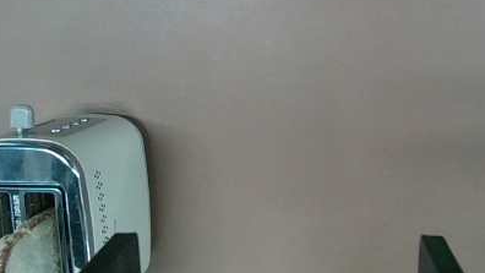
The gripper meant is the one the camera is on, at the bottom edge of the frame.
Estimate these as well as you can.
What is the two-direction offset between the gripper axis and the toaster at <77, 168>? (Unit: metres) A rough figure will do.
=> It's 0.24 m to the left and 0.06 m down.
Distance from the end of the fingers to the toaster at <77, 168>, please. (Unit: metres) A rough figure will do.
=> It's 0.42 m.
